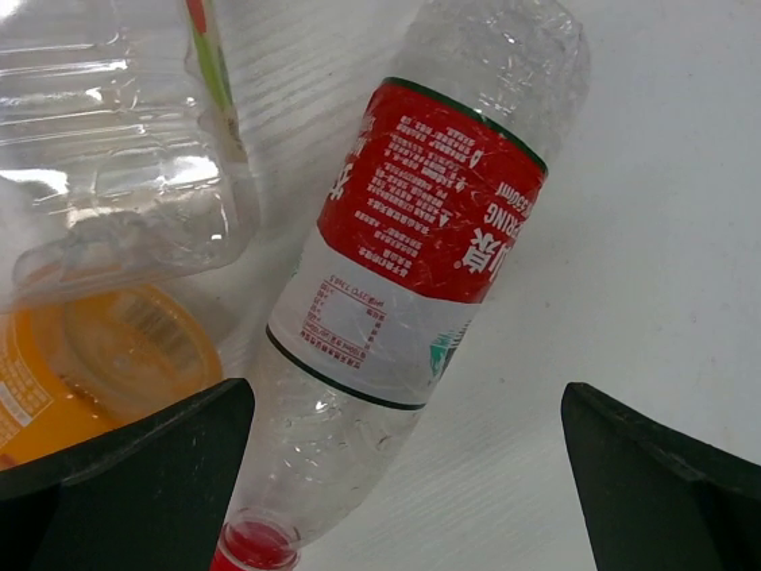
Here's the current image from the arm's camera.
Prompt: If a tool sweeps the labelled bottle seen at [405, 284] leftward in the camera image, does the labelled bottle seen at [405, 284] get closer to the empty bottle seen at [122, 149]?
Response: Yes.

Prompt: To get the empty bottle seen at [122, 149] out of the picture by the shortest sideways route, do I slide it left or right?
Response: Left.

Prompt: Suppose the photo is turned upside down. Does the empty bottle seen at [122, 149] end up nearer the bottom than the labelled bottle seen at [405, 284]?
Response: Yes.

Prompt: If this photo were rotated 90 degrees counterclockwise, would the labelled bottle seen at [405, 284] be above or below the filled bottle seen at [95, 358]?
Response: Above.

